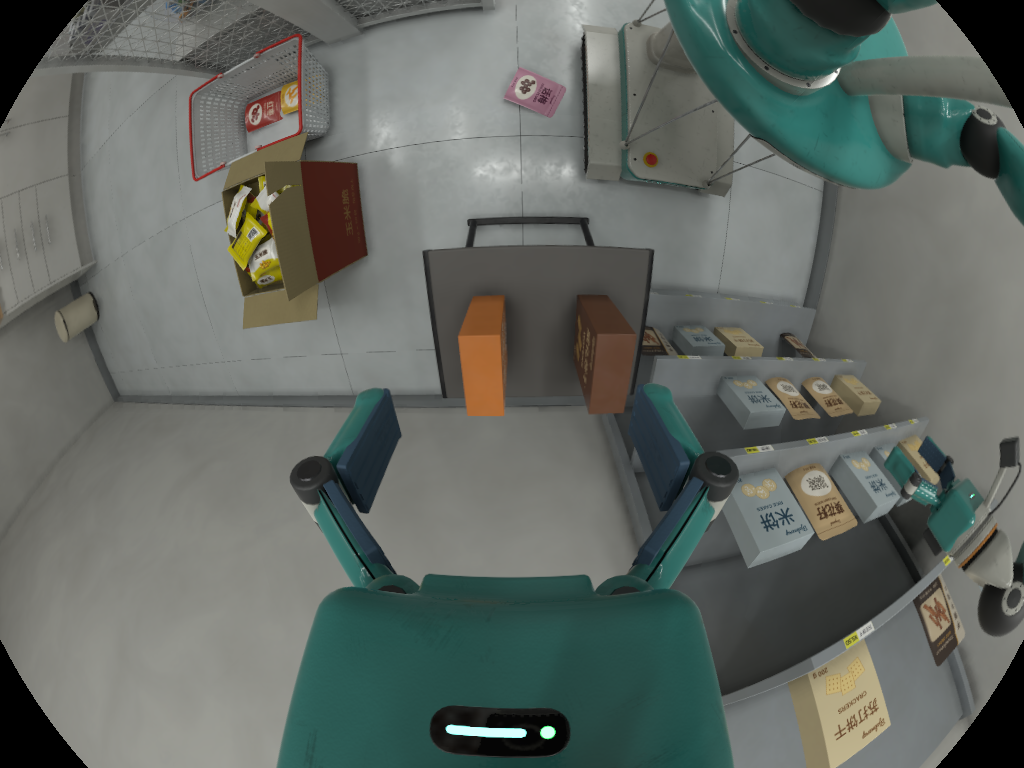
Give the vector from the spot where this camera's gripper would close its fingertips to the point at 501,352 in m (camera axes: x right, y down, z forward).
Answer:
(-0.014, -0.052, 0.320)

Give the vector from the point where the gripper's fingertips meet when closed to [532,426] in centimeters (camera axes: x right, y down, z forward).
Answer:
(7.7, 15.1, 116.8)

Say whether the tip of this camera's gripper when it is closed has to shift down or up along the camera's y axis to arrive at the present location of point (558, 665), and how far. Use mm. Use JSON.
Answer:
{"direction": "down", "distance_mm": 31}

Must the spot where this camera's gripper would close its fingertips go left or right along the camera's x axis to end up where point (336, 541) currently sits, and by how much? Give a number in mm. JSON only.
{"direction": "left", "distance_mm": 48}

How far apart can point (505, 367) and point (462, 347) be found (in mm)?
135

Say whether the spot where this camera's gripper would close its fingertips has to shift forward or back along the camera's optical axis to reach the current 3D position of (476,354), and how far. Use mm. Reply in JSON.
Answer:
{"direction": "forward", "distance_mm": 316}

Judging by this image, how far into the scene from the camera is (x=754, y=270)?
3.743ft

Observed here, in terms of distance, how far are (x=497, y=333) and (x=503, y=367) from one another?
0.075m

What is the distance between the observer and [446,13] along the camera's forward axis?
2.181ft

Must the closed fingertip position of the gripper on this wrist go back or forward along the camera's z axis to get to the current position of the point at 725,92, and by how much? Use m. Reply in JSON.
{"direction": "forward", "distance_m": 0.121}

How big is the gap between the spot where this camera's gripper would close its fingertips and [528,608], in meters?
0.092

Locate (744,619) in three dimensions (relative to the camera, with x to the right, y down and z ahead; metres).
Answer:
(0.572, 0.579, 0.570)

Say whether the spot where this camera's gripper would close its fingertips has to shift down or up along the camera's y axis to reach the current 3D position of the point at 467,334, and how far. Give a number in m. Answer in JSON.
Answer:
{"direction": "up", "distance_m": 0.075}

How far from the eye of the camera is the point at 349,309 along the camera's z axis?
1276mm

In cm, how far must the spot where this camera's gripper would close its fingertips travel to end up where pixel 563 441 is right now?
112.2

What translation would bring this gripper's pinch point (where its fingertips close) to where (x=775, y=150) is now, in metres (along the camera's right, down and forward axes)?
(0.360, -0.330, 0.159)

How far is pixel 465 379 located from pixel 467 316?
96mm

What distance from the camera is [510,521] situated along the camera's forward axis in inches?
36.94

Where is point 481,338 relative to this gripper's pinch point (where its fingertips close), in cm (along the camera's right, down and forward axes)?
(-4.0, -6.9, 30.3)

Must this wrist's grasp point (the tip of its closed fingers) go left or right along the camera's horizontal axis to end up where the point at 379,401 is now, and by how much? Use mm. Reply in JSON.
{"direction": "left", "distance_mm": 50}
